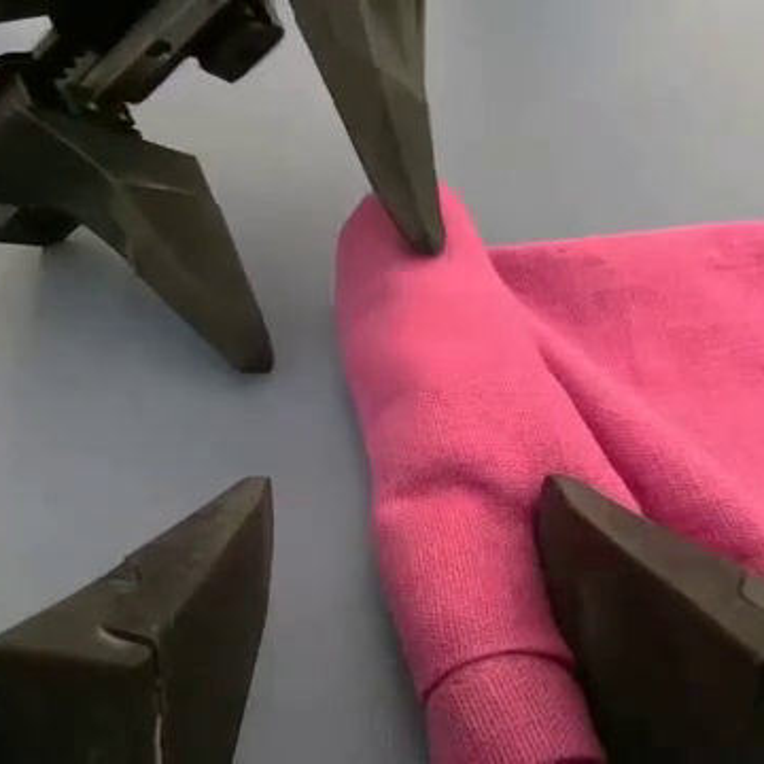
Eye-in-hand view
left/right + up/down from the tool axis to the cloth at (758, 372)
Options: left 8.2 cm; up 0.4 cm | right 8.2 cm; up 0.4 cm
right 8.2 cm; up 0.4 cm
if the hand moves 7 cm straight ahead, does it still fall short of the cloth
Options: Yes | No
No
